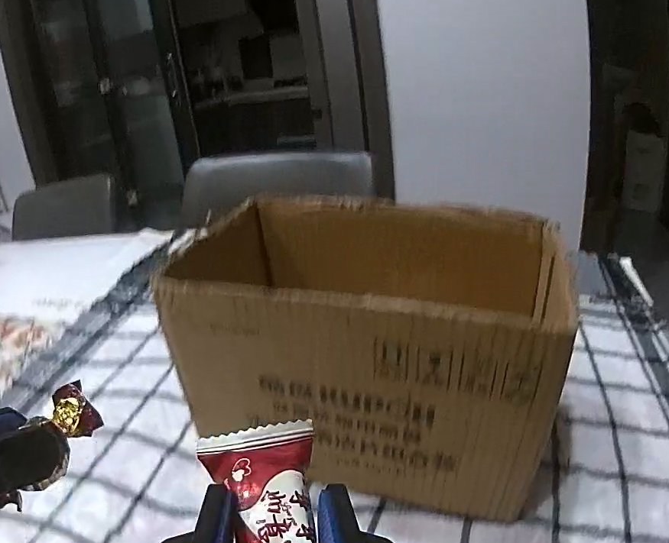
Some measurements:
Query: What distance is the surface at (400, 402) from the camera at?
Result: 23.3 cm
Query: Less than 20 cm from the camera: is that where the dark red packet seen at (272, 525) is? Write 1 for yes and 0 for no.
Result: 1
Query: Give me the range from the camera to the surface at (436, 56).
Result: 123.1 cm
Query: Tell which is farther away: the surface at (73, 136) or the surface at (327, 1).
Result: the surface at (73, 136)
Query: Assess if the surface at (93, 253) is at a larger distance from the camera than the surface at (164, 189). Write 1 for yes and 0 for no.
Result: 0
Query: Tell me how far into the scene the surface at (189, 460) sits, measured from the camera.
Result: 32.3 cm
